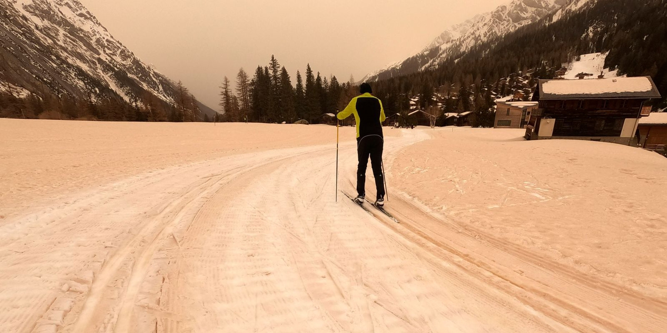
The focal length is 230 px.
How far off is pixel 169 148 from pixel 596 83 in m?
39.4

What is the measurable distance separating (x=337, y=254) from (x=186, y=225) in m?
2.40

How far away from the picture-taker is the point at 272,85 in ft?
173

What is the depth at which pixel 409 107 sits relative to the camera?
78812 millimetres

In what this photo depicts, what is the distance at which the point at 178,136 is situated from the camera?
18.3m

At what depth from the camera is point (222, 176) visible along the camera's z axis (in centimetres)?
650

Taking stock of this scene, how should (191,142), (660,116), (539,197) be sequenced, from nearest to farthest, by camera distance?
(539,197)
(191,142)
(660,116)

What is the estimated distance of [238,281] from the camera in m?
2.35

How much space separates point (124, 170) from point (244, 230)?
19.9ft

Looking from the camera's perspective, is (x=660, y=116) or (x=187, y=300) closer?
(x=187, y=300)

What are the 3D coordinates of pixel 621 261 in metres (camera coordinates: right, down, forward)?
(3.40, 1.12, 2.70)

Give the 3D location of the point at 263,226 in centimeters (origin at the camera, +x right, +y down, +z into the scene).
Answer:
(-109, 92, 353)

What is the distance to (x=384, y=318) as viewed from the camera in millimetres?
1967

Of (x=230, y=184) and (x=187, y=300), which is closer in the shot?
(x=187, y=300)

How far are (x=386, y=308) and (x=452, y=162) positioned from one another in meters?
7.75

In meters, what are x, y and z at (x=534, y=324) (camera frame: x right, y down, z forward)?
(1.71, 1.34, 1.95)

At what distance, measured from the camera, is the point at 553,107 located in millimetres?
24906

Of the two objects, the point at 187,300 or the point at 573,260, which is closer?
the point at 187,300

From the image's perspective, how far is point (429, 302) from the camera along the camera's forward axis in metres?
2.16

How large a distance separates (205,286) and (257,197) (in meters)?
2.60

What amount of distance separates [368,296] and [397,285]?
367mm

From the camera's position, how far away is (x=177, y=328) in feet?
6.00

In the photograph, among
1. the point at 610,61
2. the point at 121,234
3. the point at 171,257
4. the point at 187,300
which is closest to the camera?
the point at 187,300
